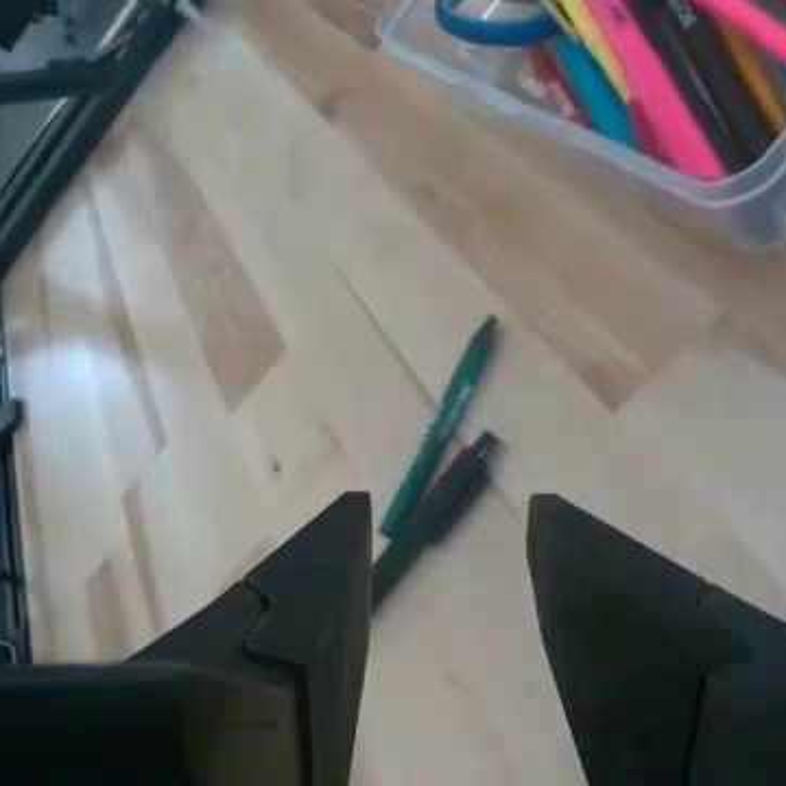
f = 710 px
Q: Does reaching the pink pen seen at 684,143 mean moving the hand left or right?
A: right
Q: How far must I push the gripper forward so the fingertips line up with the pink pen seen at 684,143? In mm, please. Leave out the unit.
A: 126
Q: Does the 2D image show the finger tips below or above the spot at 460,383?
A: below
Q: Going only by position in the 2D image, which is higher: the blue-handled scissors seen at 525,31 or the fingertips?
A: the blue-handled scissors seen at 525,31
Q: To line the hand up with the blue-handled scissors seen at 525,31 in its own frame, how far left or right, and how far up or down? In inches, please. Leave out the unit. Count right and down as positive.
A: [1.7, -3.7]
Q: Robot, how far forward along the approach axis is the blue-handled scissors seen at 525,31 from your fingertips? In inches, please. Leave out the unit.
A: 8.3
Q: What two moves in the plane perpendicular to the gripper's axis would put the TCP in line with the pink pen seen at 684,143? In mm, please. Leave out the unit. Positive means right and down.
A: [77, -53]
